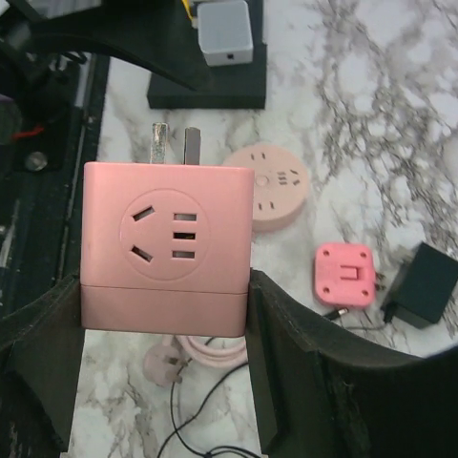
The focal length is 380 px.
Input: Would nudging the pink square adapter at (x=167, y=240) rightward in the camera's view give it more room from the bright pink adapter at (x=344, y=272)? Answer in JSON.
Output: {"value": "no"}
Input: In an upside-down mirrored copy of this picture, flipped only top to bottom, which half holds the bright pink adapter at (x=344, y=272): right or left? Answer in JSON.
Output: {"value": "right"}
